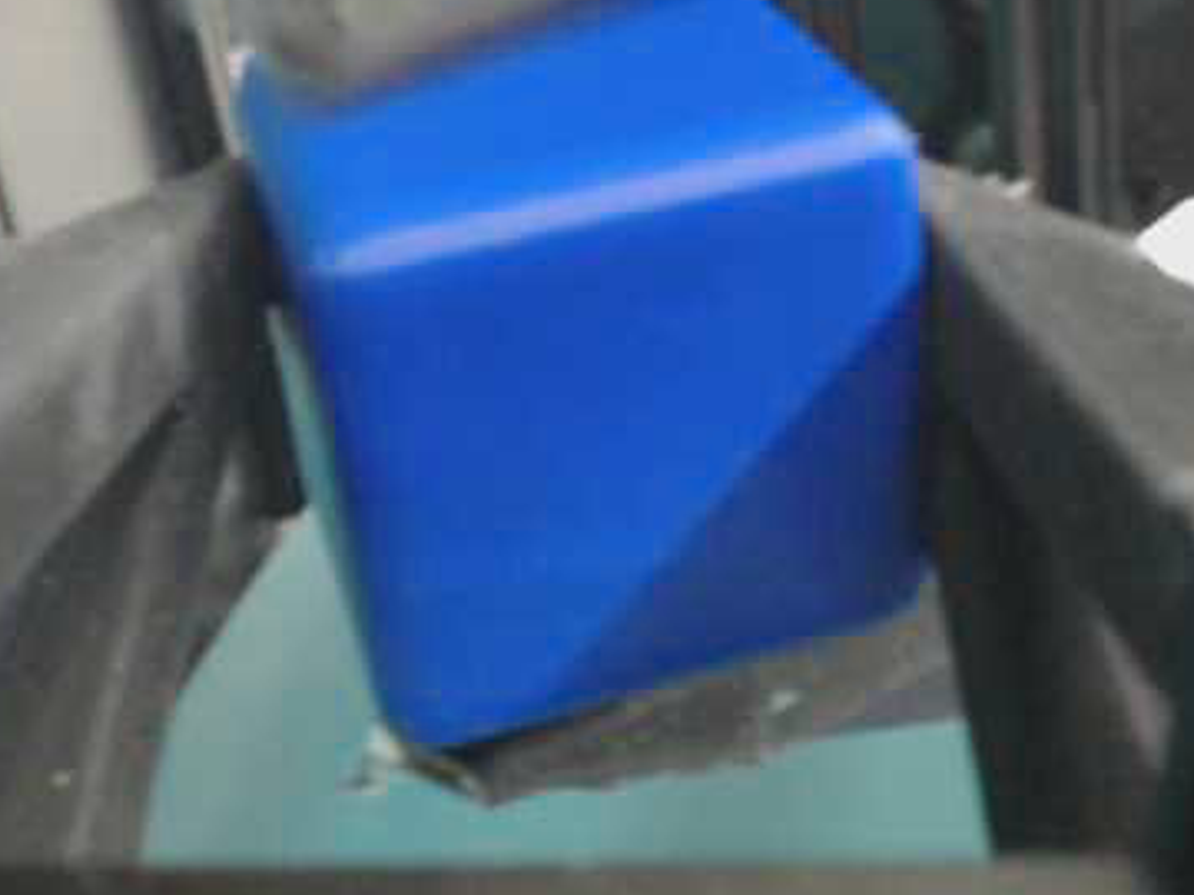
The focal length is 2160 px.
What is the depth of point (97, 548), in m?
0.129
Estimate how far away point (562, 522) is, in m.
0.130
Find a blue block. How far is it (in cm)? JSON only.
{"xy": [605, 256], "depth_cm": 12.4}
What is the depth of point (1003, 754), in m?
0.125
